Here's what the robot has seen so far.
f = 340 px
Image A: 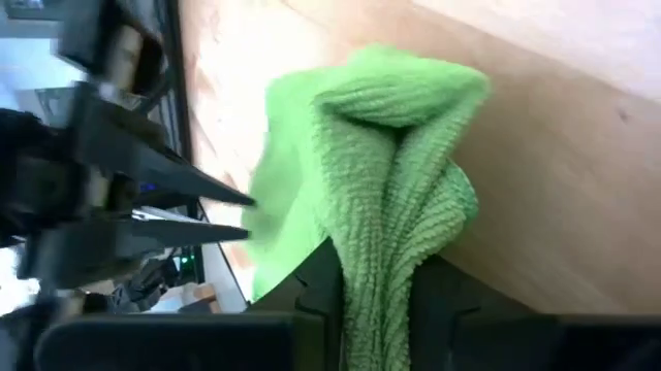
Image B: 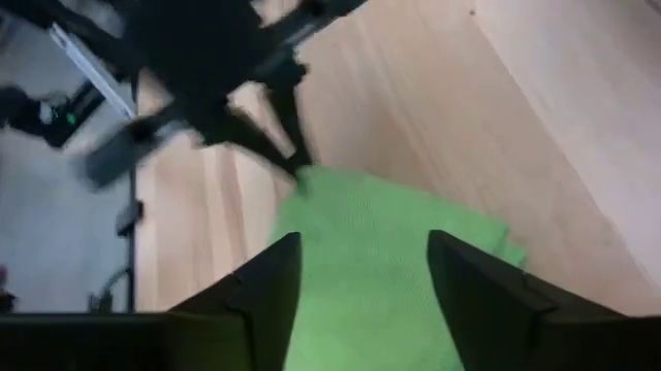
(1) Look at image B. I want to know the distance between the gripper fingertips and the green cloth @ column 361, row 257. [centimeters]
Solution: I estimate 12.3 cm.
